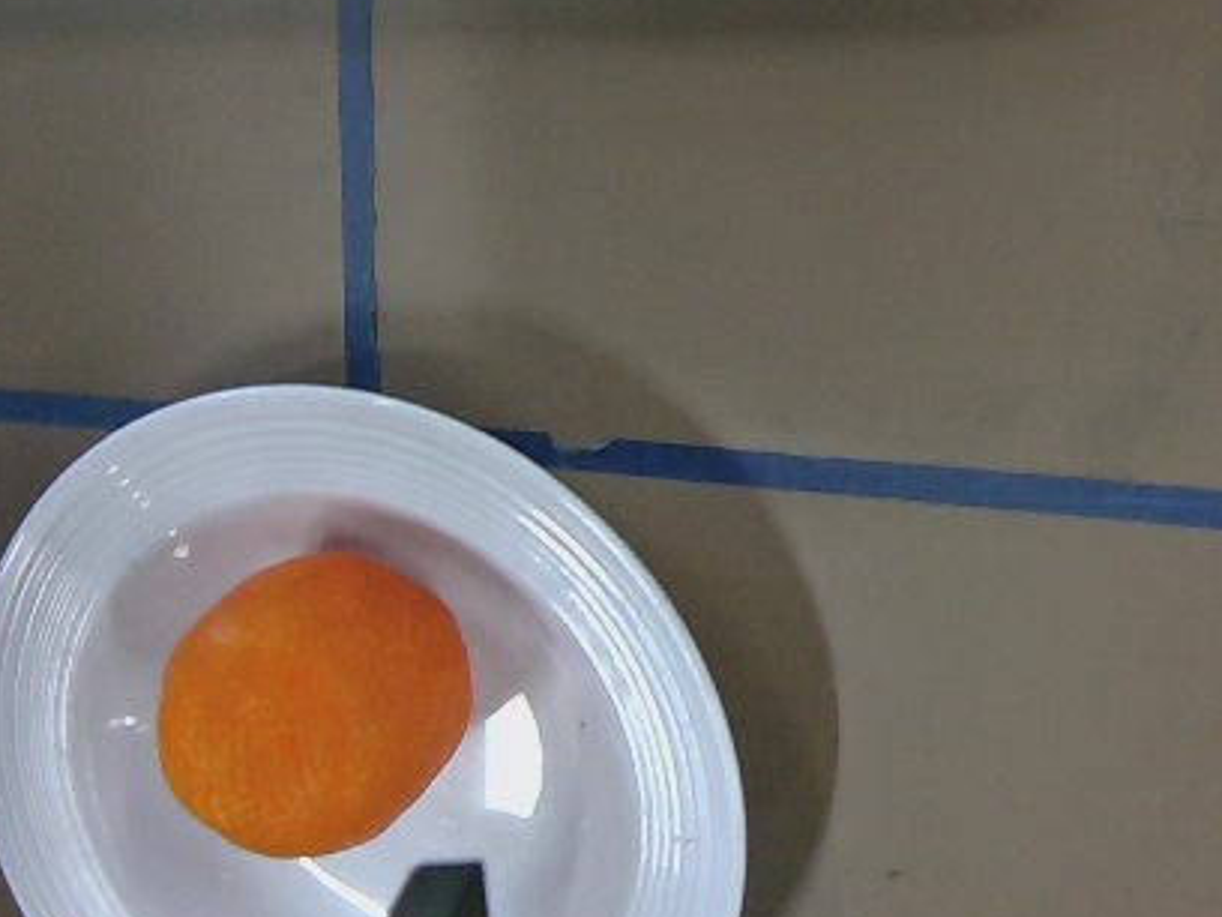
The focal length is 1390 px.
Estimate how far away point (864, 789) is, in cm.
37.2
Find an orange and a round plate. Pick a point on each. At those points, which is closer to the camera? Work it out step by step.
Orange: pixel (312, 711), depth ≈ 32.6 cm
Round plate: pixel (594, 795), depth ≈ 37.7 cm
Comparison: 32.6 < 37.7
Closer: orange
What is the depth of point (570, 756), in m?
0.381
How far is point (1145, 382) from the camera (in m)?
0.336
